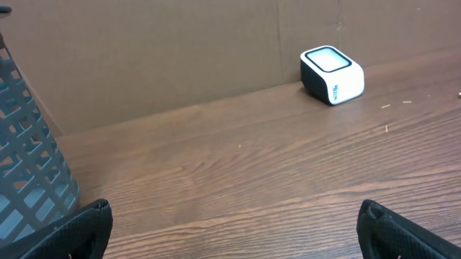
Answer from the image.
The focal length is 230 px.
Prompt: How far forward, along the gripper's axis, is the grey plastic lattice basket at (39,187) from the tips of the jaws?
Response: approx. 0.142 metres

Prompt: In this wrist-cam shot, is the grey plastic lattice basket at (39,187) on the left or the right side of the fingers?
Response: left

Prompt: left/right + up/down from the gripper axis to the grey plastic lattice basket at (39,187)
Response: left by 0.224 metres, down by 0.107 metres

